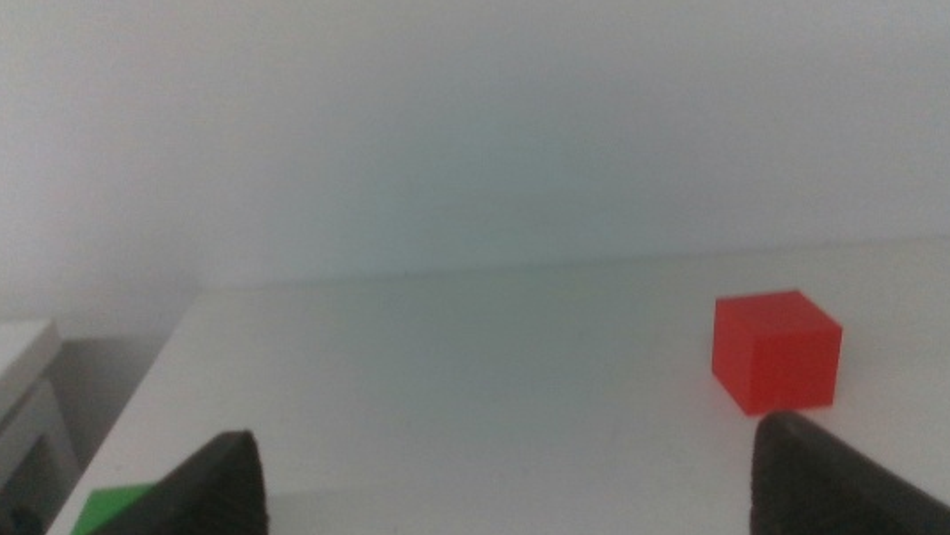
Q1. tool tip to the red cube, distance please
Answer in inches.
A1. 13.9 in

